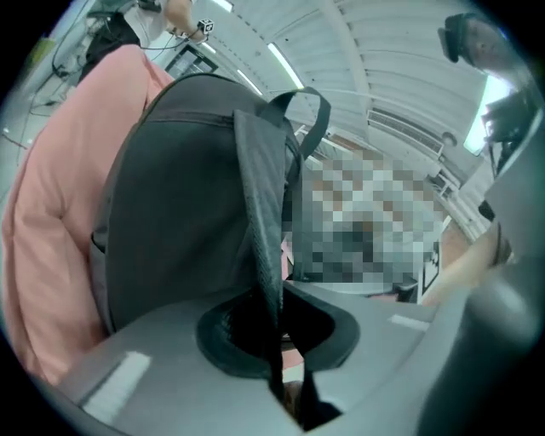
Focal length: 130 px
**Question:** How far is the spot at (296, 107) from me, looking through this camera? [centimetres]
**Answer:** I'd estimate 356.8 centimetres.

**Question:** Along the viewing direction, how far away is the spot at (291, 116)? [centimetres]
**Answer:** It's about 394.8 centimetres away.

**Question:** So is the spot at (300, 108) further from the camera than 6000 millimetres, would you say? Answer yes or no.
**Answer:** no

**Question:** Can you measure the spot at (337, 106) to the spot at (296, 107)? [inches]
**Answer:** Roughly 78.0 inches.

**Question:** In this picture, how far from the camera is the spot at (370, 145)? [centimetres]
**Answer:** The depth is 196.3 centimetres.

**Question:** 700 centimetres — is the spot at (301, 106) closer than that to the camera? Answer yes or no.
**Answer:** yes

